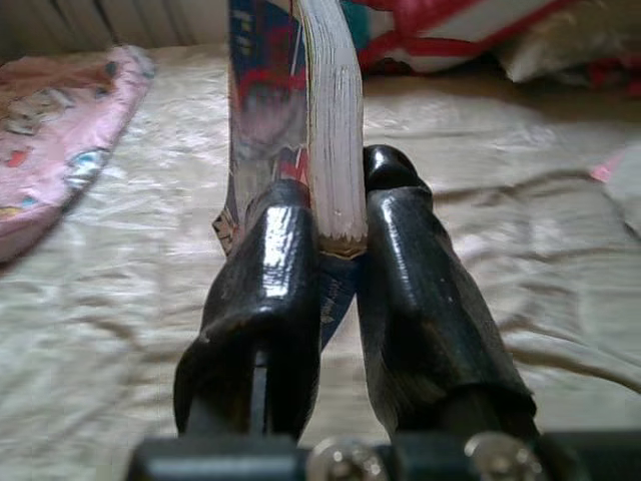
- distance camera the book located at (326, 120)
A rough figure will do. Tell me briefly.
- 3 inches.
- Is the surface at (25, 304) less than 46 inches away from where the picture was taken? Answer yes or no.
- Yes
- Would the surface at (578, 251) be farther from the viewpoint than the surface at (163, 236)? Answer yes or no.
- No
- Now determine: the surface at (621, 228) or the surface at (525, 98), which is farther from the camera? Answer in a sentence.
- I'd go with the surface at (525, 98).
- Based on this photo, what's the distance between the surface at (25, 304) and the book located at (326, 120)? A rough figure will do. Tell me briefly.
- Roughly 26 inches in a straight line.
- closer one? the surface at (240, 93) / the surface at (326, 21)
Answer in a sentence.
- I'd say the surface at (326, 21).
